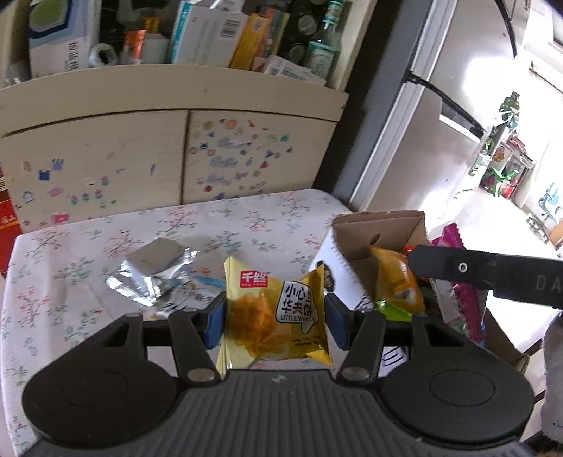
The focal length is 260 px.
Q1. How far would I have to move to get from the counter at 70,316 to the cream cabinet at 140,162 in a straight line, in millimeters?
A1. About 209 mm.

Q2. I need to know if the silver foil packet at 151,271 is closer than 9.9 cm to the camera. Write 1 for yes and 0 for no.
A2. 0

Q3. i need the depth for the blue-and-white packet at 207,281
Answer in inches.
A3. About 10.9 in.

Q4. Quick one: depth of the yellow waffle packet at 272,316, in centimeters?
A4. About 12.8 cm.

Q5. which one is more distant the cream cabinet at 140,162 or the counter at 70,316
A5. The cream cabinet.

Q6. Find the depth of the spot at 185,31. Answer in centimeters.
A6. About 21.6 cm.

